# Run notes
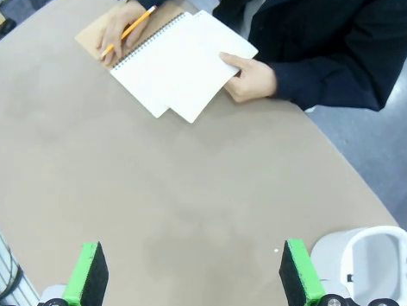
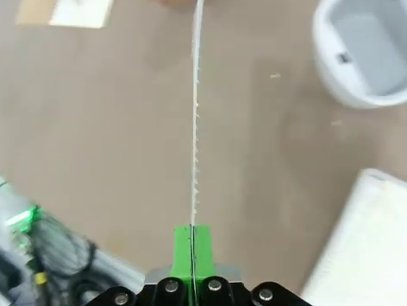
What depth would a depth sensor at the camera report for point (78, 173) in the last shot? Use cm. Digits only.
55.9
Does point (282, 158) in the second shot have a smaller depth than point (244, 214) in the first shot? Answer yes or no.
yes
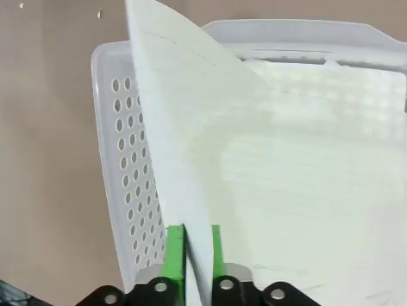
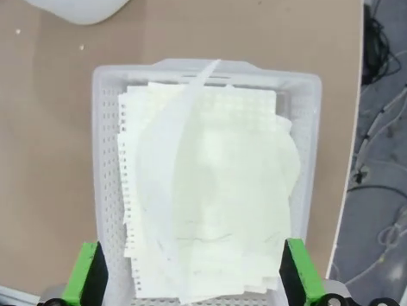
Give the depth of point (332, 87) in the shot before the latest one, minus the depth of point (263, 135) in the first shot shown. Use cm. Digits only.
-36.9
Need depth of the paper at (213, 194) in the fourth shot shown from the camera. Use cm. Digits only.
34.6
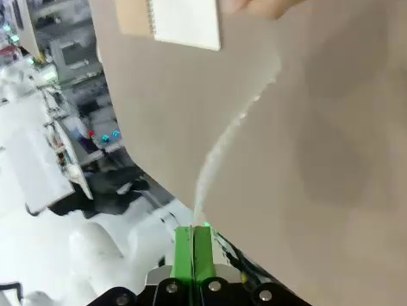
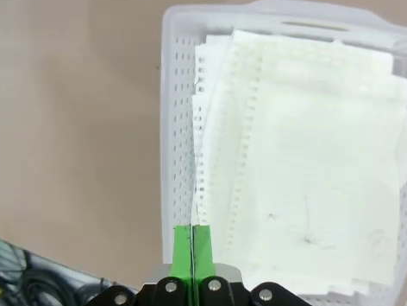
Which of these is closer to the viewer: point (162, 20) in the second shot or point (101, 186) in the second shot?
point (162, 20) in the second shot
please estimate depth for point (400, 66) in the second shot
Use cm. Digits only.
36.3
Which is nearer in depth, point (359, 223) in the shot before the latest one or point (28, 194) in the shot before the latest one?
point (359, 223) in the shot before the latest one
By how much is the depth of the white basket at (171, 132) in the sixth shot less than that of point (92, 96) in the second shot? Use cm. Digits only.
29.4
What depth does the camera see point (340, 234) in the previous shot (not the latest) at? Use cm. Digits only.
31.8
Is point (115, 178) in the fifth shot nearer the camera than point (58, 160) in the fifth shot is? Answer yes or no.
no
